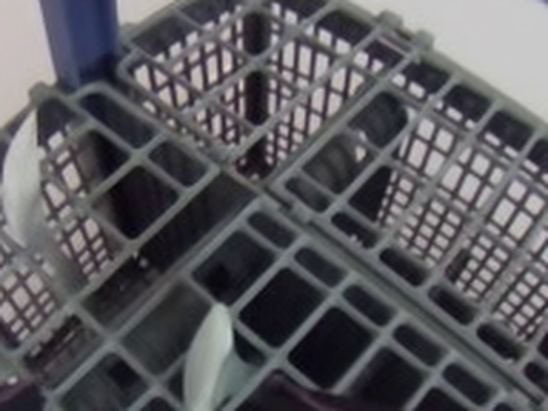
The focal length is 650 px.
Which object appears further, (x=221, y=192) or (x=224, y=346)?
(x=221, y=192)

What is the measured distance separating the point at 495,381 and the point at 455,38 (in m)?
0.268

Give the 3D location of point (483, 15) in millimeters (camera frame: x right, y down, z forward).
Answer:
(133, -116, 378)

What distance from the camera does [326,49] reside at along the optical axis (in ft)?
0.610

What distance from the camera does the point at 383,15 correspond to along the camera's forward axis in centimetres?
19.2

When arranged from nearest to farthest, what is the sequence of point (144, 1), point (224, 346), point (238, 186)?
1. point (224, 346)
2. point (238, 186)
3. point (144, 1)

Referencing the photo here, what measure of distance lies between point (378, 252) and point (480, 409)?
4.4 cm

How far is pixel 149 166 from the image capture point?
158 millimetres

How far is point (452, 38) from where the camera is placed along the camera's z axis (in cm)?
36.4

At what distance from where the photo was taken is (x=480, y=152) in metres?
0.175

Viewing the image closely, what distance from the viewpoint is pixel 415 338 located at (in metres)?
0.140

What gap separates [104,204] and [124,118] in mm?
24

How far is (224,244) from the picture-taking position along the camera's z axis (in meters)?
0.149

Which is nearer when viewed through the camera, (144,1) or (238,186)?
(238,186)

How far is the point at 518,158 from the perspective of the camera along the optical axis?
0.170 meters

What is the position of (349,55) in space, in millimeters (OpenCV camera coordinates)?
(23, -43, 184)

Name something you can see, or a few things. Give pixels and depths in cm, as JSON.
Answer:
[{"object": "white utensil handle", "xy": [204, 352], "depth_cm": 13.1}]

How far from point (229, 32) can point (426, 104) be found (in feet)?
0.206
